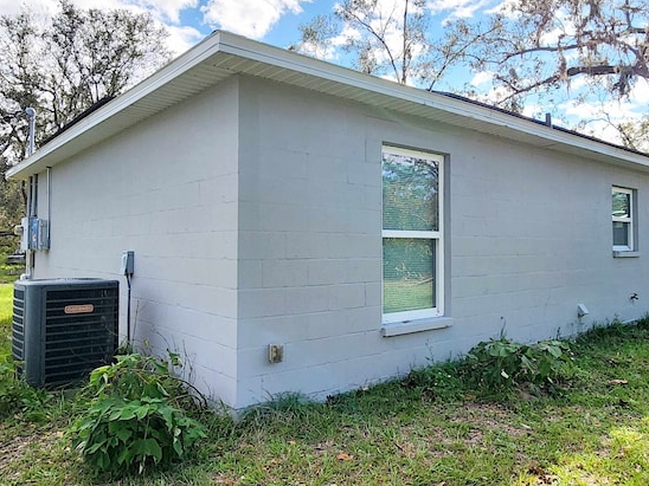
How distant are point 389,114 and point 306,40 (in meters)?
18.5

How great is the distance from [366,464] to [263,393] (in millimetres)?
983

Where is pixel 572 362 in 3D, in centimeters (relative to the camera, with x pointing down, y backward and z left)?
(123, -510, -256)

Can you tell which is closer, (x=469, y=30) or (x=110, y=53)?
(x=469, y=30)

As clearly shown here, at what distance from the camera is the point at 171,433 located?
288 centimetres

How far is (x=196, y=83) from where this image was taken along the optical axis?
12.3 feet

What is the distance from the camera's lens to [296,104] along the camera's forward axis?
3.82 meters

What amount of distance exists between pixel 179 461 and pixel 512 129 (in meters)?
4.42

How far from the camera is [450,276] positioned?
4912 mm

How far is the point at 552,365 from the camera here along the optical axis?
4172mm

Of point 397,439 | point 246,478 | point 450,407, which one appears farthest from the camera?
point 450,407

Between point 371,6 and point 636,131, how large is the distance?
45.5ft

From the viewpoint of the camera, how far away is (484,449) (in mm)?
3131

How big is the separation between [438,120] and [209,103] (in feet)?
7.31

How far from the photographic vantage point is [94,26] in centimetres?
2335

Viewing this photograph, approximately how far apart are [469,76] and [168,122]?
681 inches

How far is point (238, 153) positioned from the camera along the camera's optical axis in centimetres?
351

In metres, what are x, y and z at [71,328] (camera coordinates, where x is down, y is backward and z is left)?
(0.73, -4.28, 2.16)

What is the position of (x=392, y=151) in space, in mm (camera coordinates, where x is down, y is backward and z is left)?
(-847, -4594, -632)

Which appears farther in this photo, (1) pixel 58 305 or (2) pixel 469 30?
(2) pixel 469 30

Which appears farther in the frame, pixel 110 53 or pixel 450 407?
pixel 110 53

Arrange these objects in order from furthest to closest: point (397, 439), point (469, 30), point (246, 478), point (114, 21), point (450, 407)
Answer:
point (114, 21), point (469, 30), point (450, 407), point (397, 439), point (246, 478)

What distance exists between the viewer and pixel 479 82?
18.8 meters
